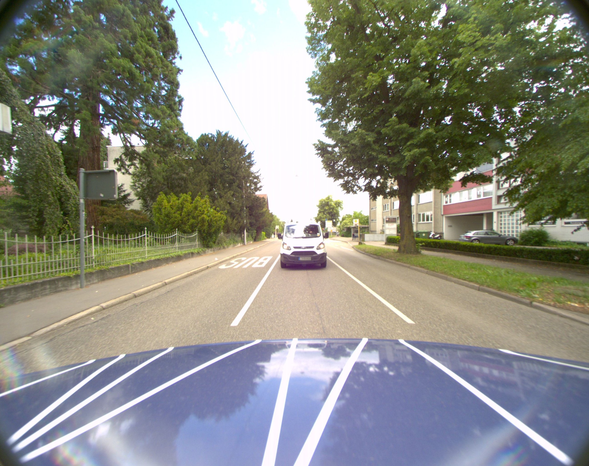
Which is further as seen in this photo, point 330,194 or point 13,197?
point 330,194

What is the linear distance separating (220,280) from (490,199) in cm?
2985

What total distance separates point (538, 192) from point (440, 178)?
10.7ft

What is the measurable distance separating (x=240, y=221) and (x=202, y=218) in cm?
793

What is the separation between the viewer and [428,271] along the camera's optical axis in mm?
7822

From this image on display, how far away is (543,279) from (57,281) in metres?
13.7

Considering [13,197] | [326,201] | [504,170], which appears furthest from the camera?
[326,201]

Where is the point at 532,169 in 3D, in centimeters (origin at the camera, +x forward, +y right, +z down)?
(837, 958, -264)

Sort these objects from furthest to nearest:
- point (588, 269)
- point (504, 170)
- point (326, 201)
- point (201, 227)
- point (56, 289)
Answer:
point (326, 201)
point (201, 227)
point (504, 170)
point (588, 269)
point (56, 289)

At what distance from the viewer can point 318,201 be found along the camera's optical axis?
74825 millimetres

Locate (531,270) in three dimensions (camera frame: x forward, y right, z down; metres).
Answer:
(7.97, 9.07, 1.36)

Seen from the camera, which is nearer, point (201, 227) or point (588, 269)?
point (588, 269)

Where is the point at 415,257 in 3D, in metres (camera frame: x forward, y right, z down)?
(10.53, 6.10, 1.11)

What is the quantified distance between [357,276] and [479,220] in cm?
3404

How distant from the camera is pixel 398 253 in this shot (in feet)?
37.5

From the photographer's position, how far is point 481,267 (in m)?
8.08

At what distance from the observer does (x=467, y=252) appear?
1240cm

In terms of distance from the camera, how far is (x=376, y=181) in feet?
45.0

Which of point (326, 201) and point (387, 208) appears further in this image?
point (326, 201)

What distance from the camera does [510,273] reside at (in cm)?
712

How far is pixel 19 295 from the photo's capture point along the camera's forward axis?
452cm

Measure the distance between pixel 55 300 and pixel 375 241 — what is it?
92.6 feet

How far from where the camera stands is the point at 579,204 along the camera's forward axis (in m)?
6.13
